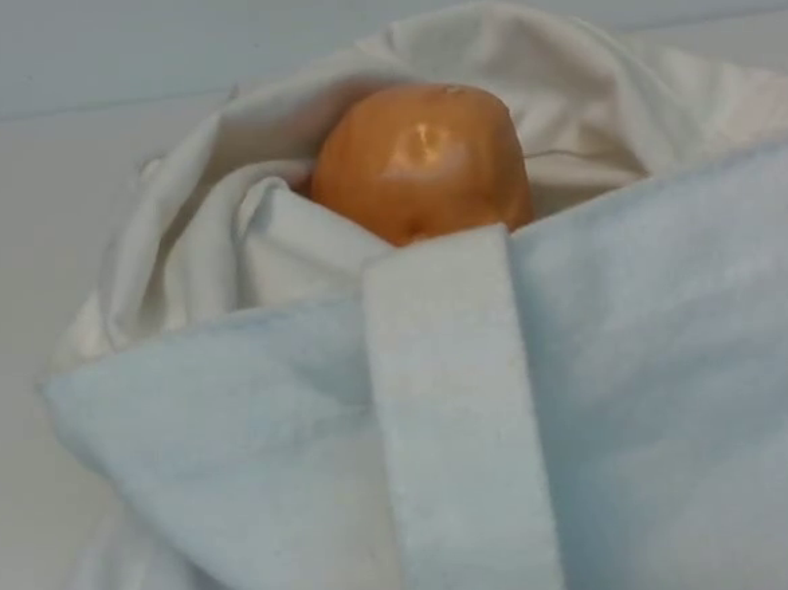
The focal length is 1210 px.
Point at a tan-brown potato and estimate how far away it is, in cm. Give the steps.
Pixel: (423, 179)
Edges: (308, 180), (522, 147)
Apparent size = sqrt((522 - 308)**2 + (180 - 147)**2) = 217 px
Actual size ~ 5.5 cm
Distance from the camera = focal length * actual size / apparent size = 1210 * 5.5 / 217 = 30.7 cm
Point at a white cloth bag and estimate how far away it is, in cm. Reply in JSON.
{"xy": [662, 412], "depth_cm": 21.8}
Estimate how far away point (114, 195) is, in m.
0.49
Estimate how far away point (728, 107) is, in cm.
32.9
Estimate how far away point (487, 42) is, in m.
0.35
